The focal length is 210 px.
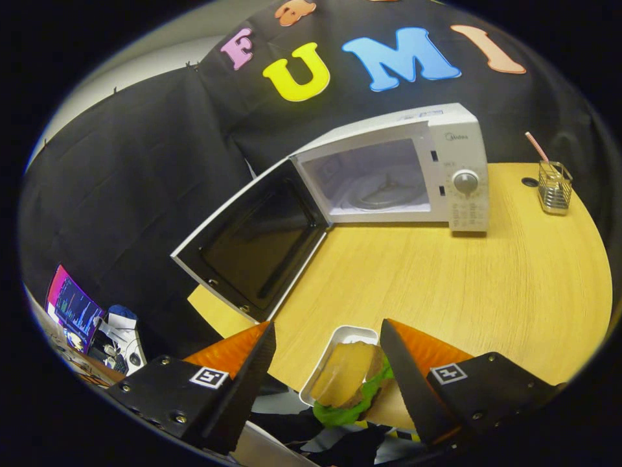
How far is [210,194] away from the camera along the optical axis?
1.065 metres

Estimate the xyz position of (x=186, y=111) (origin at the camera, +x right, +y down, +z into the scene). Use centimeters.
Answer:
(-72.5, -79.4, 84.9)

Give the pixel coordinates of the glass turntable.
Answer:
(383,194)

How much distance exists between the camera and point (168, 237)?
0.917 m

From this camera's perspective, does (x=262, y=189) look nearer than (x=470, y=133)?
No

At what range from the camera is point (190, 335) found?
0.976 m

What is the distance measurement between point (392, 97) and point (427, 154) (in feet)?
1.615

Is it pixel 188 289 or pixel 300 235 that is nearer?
pixel 300 235

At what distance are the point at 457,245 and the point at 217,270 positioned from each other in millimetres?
419

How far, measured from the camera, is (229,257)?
0.331m

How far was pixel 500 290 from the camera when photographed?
0.698ft

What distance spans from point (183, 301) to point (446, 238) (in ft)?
4.022

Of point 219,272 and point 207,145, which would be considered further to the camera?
point 207,145

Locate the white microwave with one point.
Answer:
[419, 172]

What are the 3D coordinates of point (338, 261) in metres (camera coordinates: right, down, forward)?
(0.061, 0.072, 0.464)

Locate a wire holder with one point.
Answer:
(555,188)

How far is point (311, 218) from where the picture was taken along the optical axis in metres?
0.525

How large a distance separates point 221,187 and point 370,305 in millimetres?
1077

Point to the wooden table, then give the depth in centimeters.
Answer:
(477,285), 24.5 centimeters

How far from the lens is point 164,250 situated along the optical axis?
2.967ft

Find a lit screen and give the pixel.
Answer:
[72,306]

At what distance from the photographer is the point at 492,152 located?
0.457 metres

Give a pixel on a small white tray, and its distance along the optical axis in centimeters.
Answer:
(349,333), 28.5 centimeters
